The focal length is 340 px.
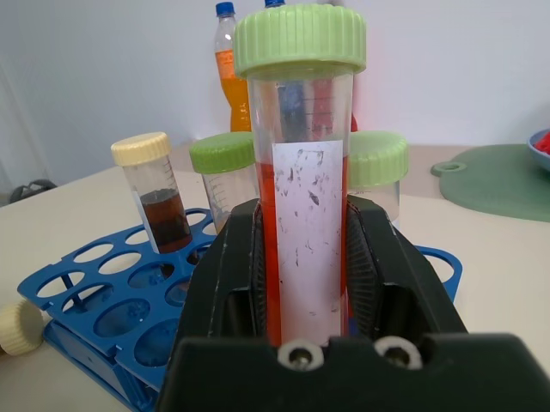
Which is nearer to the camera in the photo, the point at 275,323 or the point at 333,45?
the point at 333,45

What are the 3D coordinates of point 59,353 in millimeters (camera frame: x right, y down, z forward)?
(-139, 96, 219)

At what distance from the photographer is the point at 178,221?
0.221m

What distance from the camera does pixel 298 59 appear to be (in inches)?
2.74

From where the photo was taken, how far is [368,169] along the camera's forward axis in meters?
0.096

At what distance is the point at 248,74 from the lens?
0.078 meters

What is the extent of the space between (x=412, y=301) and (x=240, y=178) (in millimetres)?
109

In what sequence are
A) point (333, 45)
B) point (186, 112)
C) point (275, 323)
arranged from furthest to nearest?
point (186, 112) > point (275, 323) > point (333, 45)

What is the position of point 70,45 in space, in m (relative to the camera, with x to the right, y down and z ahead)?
(-0.544, -0.434, 0.903)

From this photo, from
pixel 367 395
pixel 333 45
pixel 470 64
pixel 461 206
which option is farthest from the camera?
pixel 470 64

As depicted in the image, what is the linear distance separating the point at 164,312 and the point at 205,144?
0.085 meters

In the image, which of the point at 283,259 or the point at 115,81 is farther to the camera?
the point at 115,81

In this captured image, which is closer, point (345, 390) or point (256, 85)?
point (345, 390)

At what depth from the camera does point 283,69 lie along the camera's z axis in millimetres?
74

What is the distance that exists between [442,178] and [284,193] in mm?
365

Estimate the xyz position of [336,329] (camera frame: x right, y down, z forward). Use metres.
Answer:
(0.018, 0.035, 0.096)

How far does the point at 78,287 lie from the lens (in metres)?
0.202

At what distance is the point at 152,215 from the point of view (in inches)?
8.36

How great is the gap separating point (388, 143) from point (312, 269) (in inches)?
1.84

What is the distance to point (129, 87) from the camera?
85.5cm

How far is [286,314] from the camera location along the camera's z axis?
0.093 m
